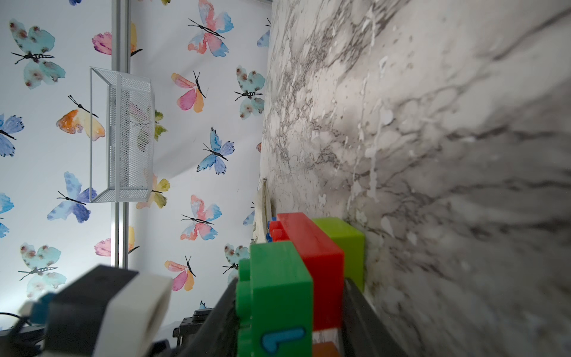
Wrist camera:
For this frame, decide whether the end effector is aligned with the lime green brick at [348, 237] to within 2 inches. Return a boolean.
Answer:
true
Would a 1 inch advance of the TCP along its approach vector fall short of the lime green brick at [348, 237]? Return a boolean.
Answer:
false
